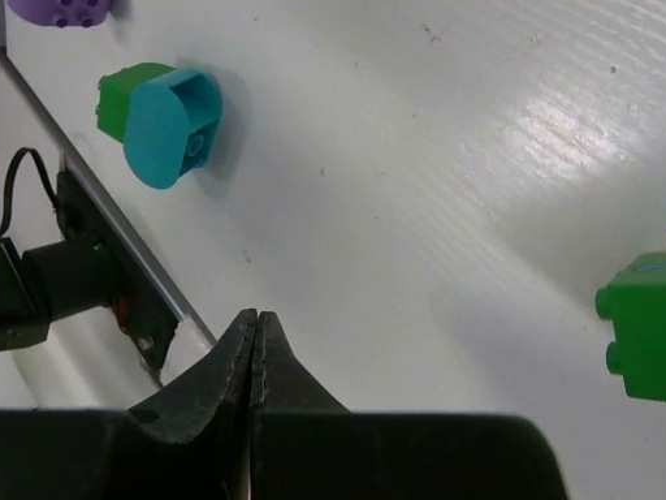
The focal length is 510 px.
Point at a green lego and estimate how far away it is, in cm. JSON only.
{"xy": [117, 85], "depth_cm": 26.9}
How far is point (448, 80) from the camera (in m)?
0.179
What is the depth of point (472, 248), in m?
0.190
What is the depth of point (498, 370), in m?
0.196
